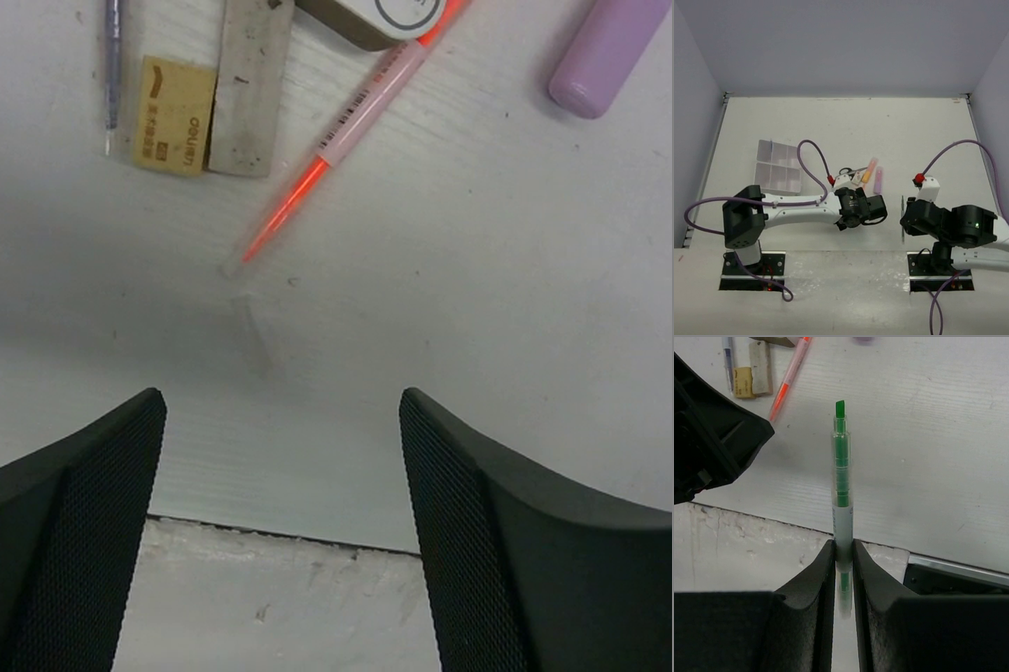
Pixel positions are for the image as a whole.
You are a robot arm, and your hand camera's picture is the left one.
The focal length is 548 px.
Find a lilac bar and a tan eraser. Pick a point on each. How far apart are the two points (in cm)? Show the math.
Lilac bar: at (612, 55), depth ≈ 18.5 cm
Tan eraser: at (174, 114), depth ≈ 16.7 cm
Gap in the image plane ≈ 14.8 cm
Depth gap = 18.5 − 16.7 = 1.8 cm
Straight-line distance = √(gap in the image plane² + depth gap²) = √(14.8² + 1.8²) = 14.9 cm
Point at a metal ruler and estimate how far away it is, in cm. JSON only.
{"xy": [251, 84], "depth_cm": 16.9}
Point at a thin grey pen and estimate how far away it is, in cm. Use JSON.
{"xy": [112, 58], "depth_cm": 16.5}
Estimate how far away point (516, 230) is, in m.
0.220
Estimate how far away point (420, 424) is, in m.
0.130
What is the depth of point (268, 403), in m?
0.224
